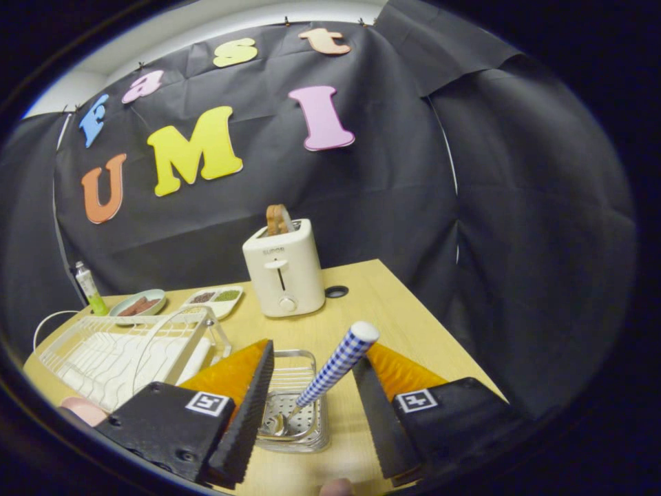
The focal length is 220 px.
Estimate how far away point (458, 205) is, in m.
0.639
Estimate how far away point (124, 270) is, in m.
0.670
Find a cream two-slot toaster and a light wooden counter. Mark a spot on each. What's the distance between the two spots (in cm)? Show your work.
Cream two-slot toaster: pixel (284, 272), depth ~ 35.9 cm
Light wooden counter: pixel (395, 324), depth ~ 30.9 cm
Difference in the image plane ~ 19.4 cm
Depth difference = 35.9 - 30.9 = 5.0 cm
Total distance = sqrt(difference in the image plane**2 + depth difference**2) = sqrt(19.4**2 + 5.0**2) = 20.0 cm
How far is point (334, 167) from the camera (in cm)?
64.6
